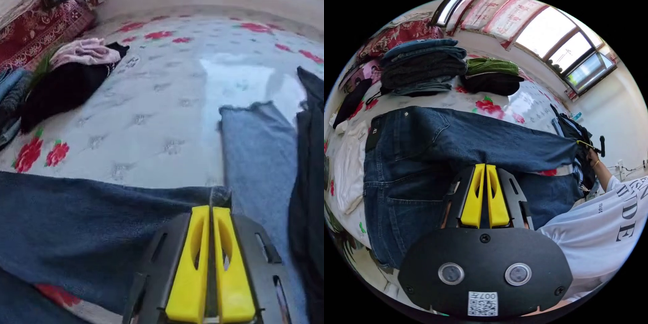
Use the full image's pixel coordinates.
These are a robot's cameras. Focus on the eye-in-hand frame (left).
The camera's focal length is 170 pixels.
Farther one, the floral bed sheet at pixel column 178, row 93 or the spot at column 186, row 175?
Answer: The floral bed sheet at pixel column 178, row 93, I'd say.
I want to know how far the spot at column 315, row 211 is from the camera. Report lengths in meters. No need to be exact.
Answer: 0.24 m.
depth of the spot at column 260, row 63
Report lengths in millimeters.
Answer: 603 mm.
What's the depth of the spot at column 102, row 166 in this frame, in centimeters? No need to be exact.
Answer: 43 cm.
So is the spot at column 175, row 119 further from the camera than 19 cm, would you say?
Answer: Yes.
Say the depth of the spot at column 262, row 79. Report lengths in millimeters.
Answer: It's roughly 532 mm from the lens.
